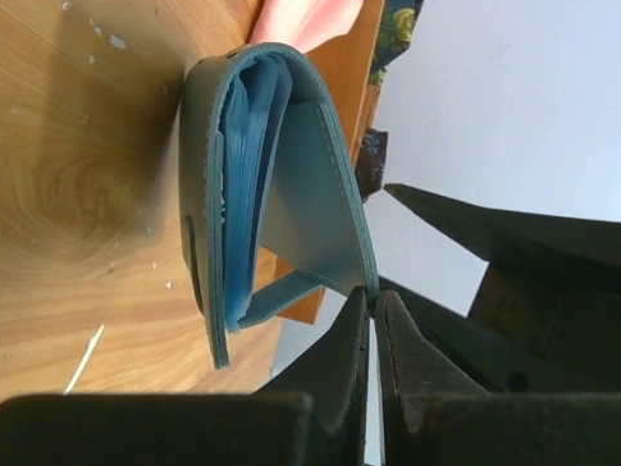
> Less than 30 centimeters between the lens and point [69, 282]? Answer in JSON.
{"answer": true}
